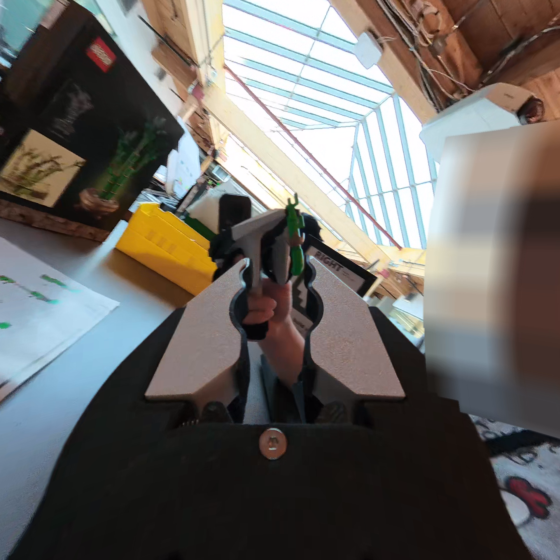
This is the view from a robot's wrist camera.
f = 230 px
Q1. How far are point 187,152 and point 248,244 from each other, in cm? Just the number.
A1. 145.3

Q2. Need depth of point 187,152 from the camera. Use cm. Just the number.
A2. 137.5

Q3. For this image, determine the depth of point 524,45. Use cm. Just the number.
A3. 183.4

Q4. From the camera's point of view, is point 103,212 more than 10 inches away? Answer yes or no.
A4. Yes

